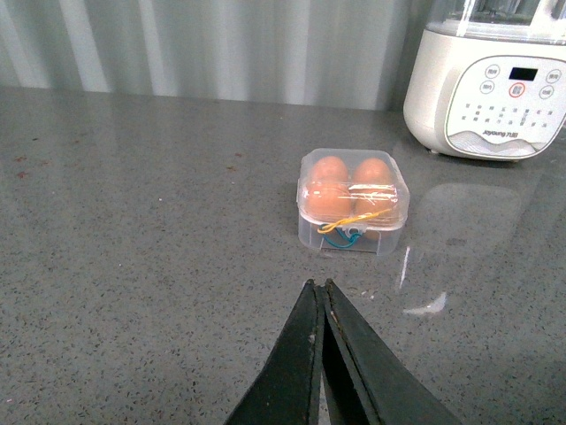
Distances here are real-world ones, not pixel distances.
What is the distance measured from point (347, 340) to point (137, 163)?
462 mm

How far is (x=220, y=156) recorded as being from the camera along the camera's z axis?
1.662ft

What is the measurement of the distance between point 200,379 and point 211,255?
121mm

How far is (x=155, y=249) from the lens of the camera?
1.053 feet

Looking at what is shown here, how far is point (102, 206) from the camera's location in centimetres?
37.8

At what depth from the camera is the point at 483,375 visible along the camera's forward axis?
0.227 meters

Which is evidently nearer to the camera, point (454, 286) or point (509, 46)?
point (454, 286)

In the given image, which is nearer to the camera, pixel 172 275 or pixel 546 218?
pixel 172 275

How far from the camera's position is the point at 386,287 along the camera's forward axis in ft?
0.964

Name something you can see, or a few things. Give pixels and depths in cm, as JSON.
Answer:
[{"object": "box", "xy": [354, 199], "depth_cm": 30.8}]

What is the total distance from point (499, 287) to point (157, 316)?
27.9 cm

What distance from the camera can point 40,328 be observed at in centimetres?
24.4

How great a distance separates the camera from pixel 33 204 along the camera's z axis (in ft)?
1.235

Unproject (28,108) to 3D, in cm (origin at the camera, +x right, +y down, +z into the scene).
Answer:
(-48.0, -20.7, 66.1)

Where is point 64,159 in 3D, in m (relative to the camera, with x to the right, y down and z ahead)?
(-0.295, -0.079, 0.473)

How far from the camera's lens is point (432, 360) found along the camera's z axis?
23.5 centimetres

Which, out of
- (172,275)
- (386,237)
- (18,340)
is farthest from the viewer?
(386,237)

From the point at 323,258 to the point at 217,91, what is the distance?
56.5 centimetres
